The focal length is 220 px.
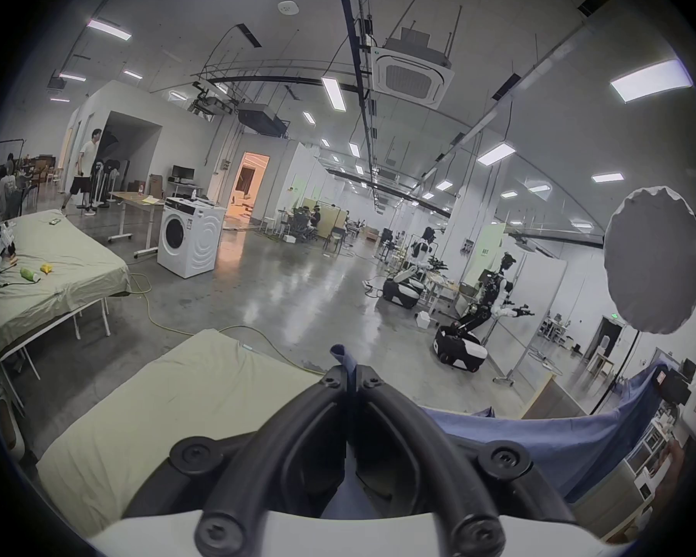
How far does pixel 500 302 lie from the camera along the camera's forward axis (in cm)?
214.4

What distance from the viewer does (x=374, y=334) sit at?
8.689 ft

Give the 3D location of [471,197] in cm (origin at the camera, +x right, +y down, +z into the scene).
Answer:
(352.8, -230.9, 533.3)

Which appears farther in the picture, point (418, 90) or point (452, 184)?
point (452, 184)

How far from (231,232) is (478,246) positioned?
577.4 cm

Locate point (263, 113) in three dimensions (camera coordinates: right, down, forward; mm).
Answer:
(-2396, -4580, 4682)

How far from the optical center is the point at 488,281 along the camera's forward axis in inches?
91.32

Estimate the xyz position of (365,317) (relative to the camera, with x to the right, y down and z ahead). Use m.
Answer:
(0.251, 0.555, 3.105)

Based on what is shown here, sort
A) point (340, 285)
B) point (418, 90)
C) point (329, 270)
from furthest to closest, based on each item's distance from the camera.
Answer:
1. point (329, 270)
2. point (340, 285)
3. point (418, 90)

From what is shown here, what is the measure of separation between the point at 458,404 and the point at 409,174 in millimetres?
8019

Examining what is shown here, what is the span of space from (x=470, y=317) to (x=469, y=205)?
435.2cm

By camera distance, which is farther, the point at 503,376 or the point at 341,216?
the point at 341,216

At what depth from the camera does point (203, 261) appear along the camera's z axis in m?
2.329

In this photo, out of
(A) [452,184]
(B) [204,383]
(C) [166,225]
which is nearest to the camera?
(B) [204,383]

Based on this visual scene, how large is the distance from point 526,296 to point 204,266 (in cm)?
443.0

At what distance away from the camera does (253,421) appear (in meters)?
0.617

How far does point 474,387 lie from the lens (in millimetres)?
2055

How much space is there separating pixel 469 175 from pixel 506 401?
5784 mm

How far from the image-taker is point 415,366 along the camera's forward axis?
222.9 centimetres

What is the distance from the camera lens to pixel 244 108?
4.484 meters

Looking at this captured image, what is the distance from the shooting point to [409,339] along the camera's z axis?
283.4cm

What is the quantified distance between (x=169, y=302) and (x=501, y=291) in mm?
3493
